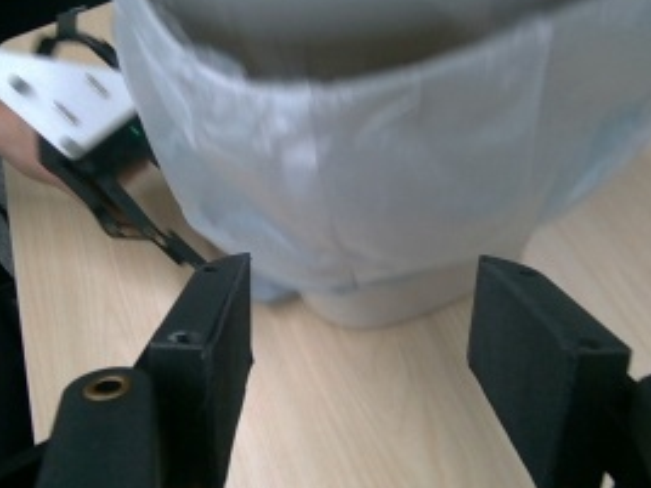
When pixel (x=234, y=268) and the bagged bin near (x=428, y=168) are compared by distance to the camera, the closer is pixel (x=234, y=268).
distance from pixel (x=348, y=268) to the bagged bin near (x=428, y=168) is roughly 2.7 inches
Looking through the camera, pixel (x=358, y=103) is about 6.0 inches away.
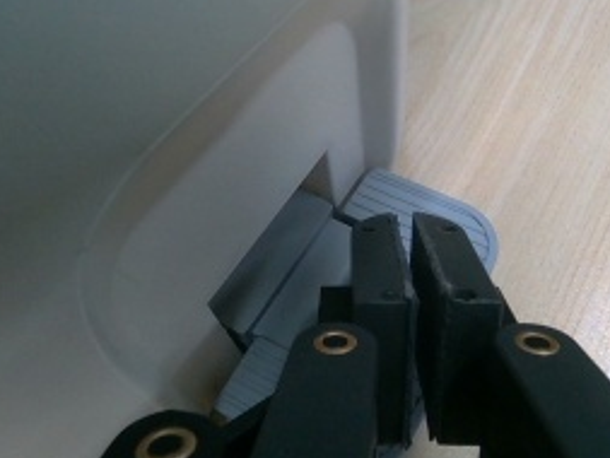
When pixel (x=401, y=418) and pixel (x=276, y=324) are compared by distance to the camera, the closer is pixel (x=401, y=418).
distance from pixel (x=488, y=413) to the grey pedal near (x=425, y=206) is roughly 1.8 inches
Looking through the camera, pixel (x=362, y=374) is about 2.4 inches away.
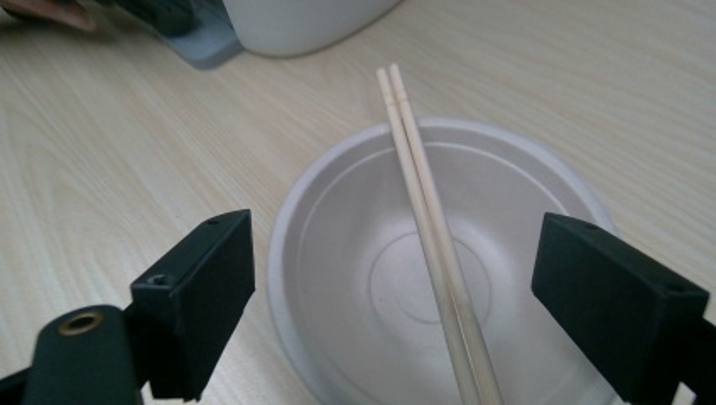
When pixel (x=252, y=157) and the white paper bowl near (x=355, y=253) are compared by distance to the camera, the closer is the white paper bowl near (x=355, y=253).
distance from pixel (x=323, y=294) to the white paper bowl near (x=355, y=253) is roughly 1.2 inches
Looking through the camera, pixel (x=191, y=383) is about 2.7 inches away.
